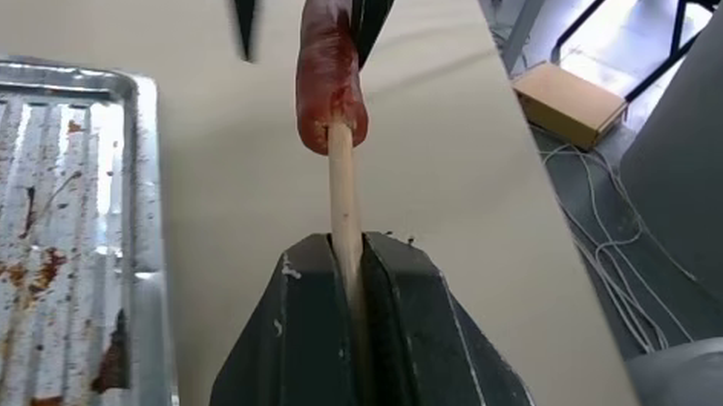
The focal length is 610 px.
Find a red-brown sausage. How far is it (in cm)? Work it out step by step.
Pixel: (327, 72)
Endpoints: (297, 65), (358, 60)
Apparent span = √((358 − 297)² + (65 − 60)²) = 61 px
Physical span ≈ 1.5 cm
Depth = focal length × physical span / apparent span = 610 × 1.5 / 61 = 15.0 cm
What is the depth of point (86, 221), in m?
0.172
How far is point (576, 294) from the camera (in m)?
0.189
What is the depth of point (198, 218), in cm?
17.7
